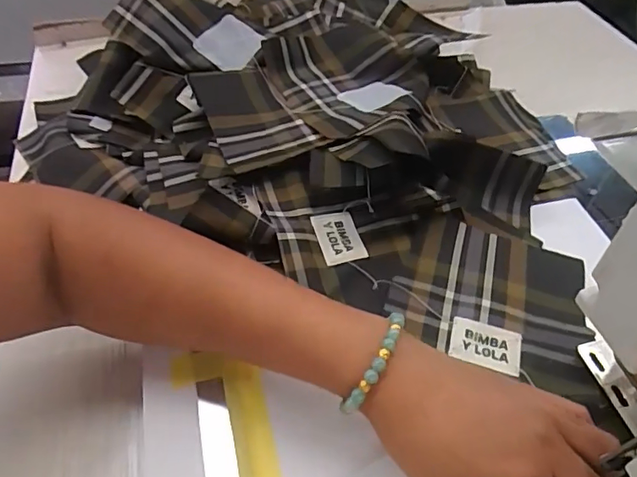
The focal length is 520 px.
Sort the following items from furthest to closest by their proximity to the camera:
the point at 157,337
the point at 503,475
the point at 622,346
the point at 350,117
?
the point at 350,117, the point at 157,337, the point at 503,475, the point at 622,346

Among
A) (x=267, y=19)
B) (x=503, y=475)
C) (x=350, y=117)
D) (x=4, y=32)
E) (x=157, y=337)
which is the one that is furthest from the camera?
(x=4, y=32)

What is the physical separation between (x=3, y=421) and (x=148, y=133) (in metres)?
0.28

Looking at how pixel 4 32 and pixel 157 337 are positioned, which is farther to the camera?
pixel 4 32

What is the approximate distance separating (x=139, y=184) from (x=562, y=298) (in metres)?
0.36

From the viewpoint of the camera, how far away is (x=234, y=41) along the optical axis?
525 millimetres

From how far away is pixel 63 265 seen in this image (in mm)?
303

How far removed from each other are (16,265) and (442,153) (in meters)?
0.32

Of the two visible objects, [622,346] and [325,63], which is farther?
[325,63]

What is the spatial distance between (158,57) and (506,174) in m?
0.34

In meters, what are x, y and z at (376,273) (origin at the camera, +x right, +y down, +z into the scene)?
(0.045, 0.027, 0.398)

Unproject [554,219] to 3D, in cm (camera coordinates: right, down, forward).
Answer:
(21.1, -1.7, 45.2)

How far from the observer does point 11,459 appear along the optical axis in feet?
1.07

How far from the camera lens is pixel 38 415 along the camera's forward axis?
1.135 feet

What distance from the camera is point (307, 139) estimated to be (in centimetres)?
46.1

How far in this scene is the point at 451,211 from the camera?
0.44m

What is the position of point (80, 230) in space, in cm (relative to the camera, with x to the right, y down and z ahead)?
(-13.5, -0.5, 30.0)

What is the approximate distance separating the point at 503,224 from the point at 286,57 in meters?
0.27

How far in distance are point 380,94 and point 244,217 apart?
0.20 metres

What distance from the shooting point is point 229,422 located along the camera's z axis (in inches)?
13.10

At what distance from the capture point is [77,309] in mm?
314

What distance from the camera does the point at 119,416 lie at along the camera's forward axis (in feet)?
1.13

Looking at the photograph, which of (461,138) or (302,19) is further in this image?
(302,19)
